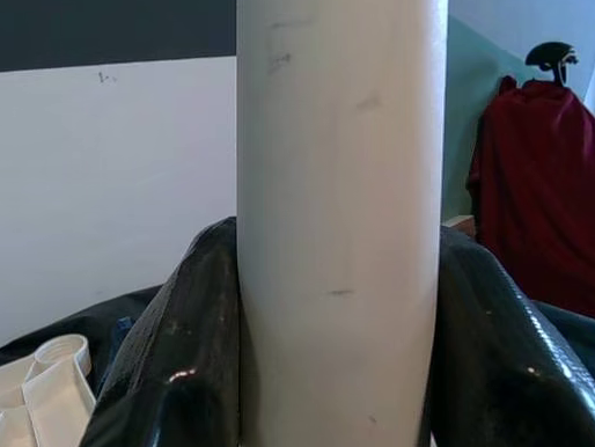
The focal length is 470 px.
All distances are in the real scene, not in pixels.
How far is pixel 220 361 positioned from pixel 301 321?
1.2 cm

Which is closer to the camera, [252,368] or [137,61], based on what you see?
[252,368]

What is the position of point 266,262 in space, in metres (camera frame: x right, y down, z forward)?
(-0.004, 0.006, 0.068)

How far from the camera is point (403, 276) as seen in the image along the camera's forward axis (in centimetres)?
6.6

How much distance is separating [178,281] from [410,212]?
1.37 inches

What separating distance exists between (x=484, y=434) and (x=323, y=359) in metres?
0.022

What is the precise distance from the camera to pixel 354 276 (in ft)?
0.210

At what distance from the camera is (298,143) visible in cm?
6.3

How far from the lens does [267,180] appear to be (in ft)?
0.216

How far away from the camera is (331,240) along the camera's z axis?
0.208 ft

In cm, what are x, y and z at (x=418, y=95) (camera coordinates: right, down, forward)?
(1.6, -1.7, 6.4)

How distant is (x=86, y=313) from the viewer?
62.3cm

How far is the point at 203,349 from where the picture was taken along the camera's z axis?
0.059 meters

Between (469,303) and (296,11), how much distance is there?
46 millimetres

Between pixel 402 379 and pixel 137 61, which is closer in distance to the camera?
pixel 402 379

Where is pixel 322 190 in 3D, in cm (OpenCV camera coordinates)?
(0.3, -0.4, 6.3)

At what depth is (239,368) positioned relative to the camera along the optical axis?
7.0 centimetres

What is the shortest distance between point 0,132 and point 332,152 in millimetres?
604

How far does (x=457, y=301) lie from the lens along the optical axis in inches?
2.64

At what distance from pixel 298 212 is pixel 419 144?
19 mm
